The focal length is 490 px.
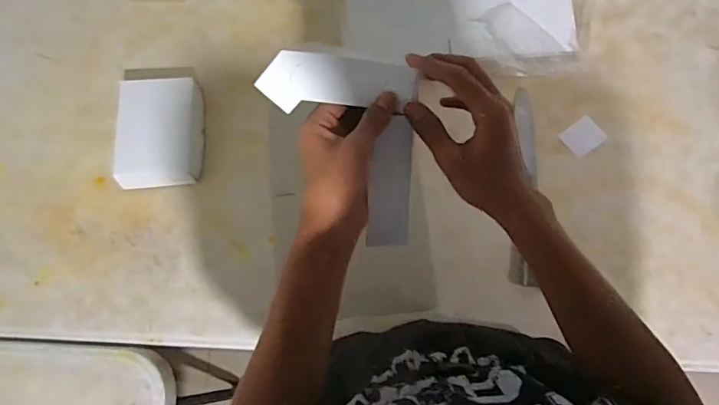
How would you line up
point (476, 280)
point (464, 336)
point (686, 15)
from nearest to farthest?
point (464, 336)
point (476, 280)
point (686, 15)

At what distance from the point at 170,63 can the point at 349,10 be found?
322 mm

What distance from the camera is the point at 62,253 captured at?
763 mm

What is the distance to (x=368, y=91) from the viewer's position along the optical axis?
426mm

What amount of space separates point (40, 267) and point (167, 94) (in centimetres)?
32.8

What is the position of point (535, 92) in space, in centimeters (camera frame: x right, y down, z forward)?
(27.8, -17.4, 77.7)

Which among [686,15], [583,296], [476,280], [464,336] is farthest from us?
[686,15]

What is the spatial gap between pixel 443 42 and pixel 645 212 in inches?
15.96

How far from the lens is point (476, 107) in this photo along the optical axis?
0.408 metres

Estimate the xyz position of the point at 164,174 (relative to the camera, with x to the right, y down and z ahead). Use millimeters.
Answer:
(-310, -44, 782)

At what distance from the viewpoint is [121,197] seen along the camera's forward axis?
79.1 cm

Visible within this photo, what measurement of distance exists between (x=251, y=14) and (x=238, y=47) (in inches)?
2.47

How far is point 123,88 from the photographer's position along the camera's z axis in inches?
30.57

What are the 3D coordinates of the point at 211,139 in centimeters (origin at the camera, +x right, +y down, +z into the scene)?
(-24.1, -10.2, 80.2)

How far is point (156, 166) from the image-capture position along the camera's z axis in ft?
2.563

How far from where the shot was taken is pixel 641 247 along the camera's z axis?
732 mm

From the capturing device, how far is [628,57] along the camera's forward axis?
31.30 inches

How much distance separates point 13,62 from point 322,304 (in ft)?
2.422

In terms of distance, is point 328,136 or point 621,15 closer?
point 328,136

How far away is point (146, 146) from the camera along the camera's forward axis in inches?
30.62

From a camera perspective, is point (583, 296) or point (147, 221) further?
point (147, 221)

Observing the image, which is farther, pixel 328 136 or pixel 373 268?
pixel 373 268

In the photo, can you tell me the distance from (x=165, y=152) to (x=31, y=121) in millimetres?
233
